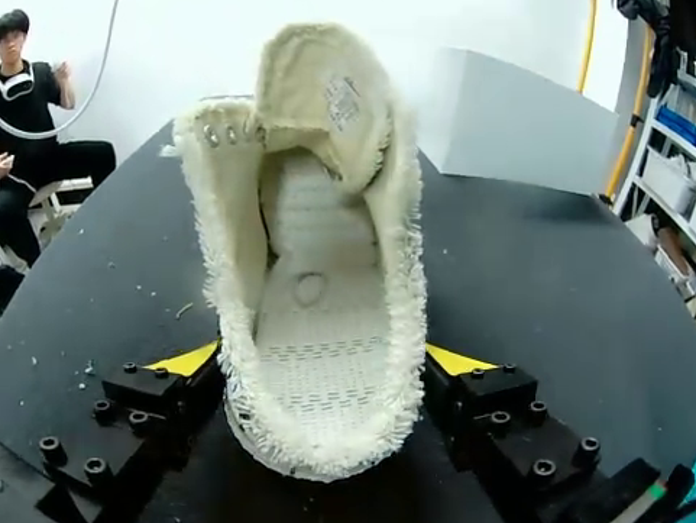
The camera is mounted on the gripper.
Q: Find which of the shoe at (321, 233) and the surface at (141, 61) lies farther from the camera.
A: The surface at (141, 61).
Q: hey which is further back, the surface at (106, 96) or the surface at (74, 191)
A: The surface at (74, 191).
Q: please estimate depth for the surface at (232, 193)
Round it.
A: Approximately 5 inches.
